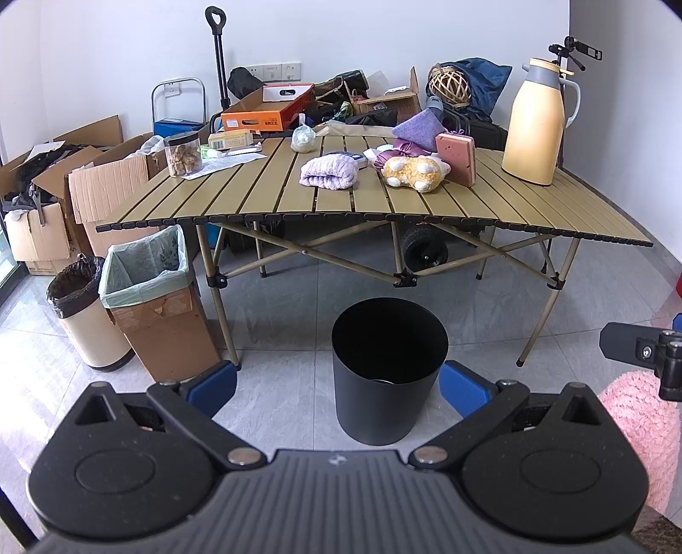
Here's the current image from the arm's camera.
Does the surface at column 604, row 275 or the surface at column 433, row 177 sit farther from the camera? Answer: The surface at column 604, row 275.
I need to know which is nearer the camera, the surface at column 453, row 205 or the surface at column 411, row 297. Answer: The surface at column 453, row 205.
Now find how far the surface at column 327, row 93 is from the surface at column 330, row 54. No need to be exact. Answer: 243 mm.
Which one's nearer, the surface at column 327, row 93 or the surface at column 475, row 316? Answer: The surface at column 475, row 316.
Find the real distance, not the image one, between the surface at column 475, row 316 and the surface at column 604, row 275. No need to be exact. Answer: 909 mm.
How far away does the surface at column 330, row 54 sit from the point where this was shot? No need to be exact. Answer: 1160 mm.
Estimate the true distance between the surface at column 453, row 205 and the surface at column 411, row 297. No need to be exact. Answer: 603 mm.
